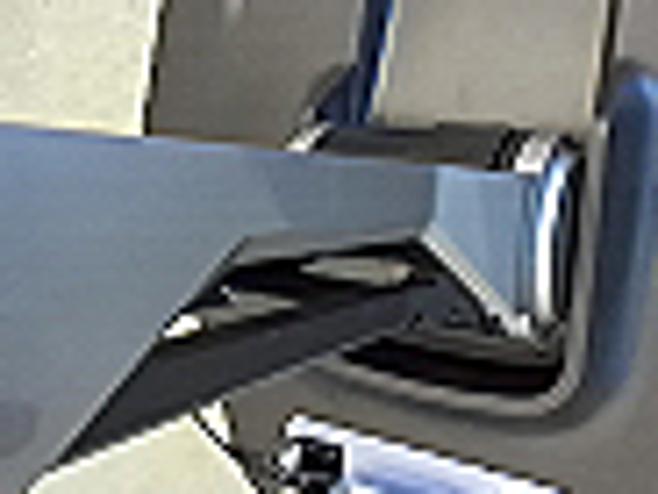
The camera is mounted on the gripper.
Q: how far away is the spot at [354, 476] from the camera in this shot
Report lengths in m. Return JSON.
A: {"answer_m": 0.474}
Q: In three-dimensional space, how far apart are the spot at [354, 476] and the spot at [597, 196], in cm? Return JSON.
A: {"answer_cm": 26.8}
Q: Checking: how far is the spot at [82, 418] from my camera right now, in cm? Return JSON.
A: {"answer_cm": 13.9}
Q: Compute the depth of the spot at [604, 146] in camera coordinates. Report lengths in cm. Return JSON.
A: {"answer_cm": 33.7}
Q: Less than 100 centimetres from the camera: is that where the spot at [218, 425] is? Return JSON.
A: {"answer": true}
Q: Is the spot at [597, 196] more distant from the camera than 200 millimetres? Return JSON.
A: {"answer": true}
